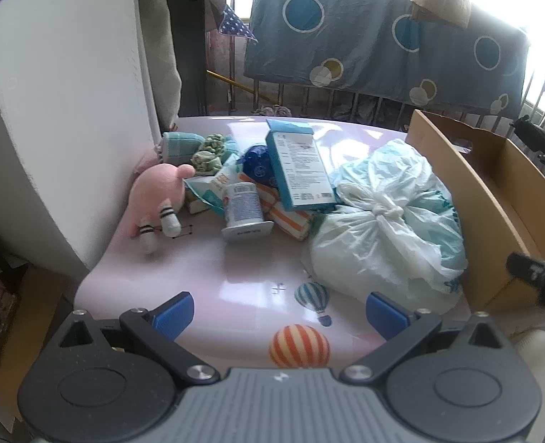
Is the pink plush at pixel <158, 199> more than 480 mm from where the picture was taken?
nope
depth from camera for the spot at pixel <225, 327>
275 mm
Q: distance between the spot at pixel <357, 299> and the pink plush at pixel <158, 199>?
287 mm
How long would a straight line from the spot at pixel <225, 327> to the spot at pixel <203, 39> be?
897 mm
Okay, how far behind the spot at pixel <473, 273> does the spot at pixel <203, 39> sit?
475 mm
